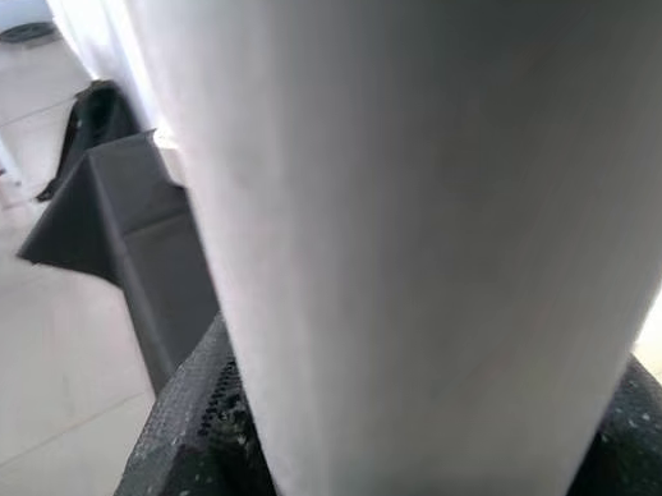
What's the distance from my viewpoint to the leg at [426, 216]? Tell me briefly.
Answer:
About 1.8 in from the camera.
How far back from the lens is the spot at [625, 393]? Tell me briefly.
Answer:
2.6 in.
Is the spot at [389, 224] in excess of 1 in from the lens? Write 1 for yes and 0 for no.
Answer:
1
